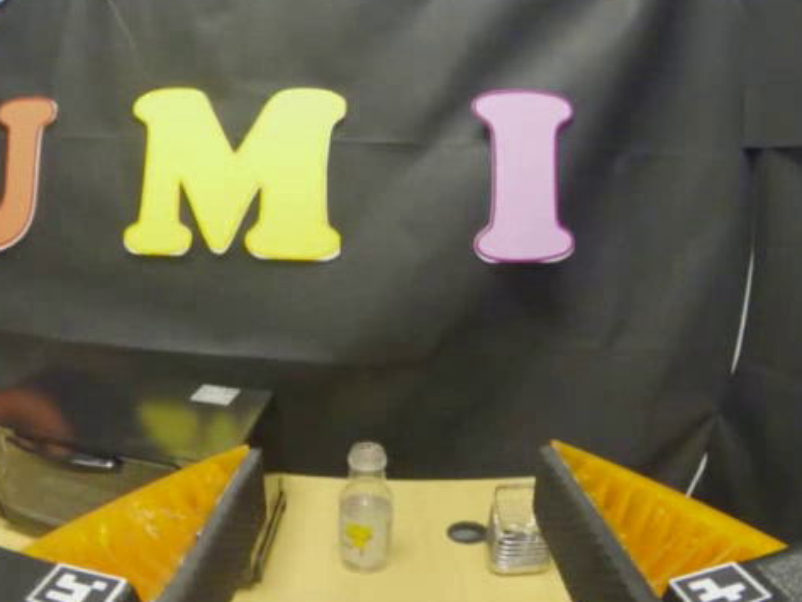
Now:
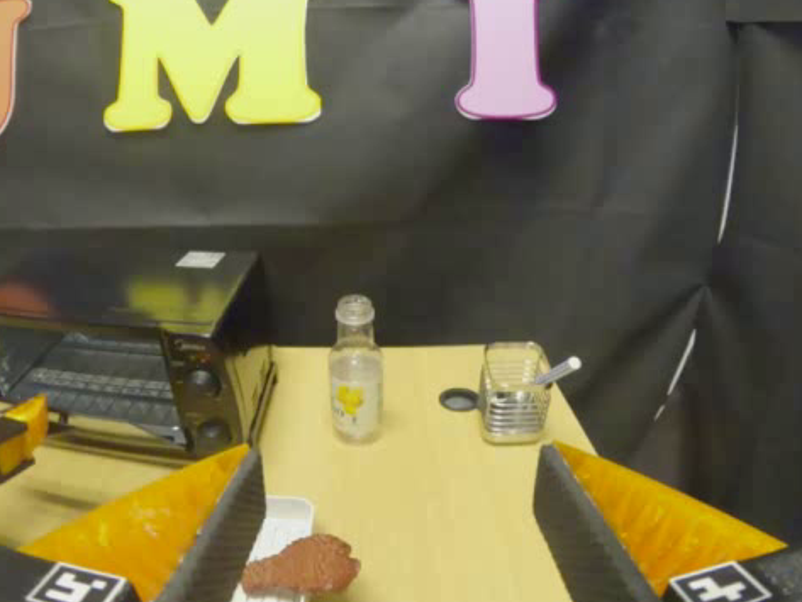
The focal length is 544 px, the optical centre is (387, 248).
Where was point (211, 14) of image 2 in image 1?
[234, 141]
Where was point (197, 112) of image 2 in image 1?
[217, 242]
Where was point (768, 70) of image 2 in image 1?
[785, 197]
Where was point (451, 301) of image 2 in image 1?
[464, 438]
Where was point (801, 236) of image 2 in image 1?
out of view
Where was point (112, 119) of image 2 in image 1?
[132, 241]
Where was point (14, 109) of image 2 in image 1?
[35, 215]
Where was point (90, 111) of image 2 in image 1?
[111, 229]
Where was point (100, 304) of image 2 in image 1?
[115, 434]
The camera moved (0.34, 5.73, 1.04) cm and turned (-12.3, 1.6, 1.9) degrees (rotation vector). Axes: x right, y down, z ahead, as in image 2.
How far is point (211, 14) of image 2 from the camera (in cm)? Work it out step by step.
Match in image 1: (234, 141)
Lens distortion: too large to triangulate
Depth ≈ 71.5 cm
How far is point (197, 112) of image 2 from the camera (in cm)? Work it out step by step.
Match in image 1: (217, 242)
Lens distortion: too large to triangulate
Depth ≈ 76.1 cm
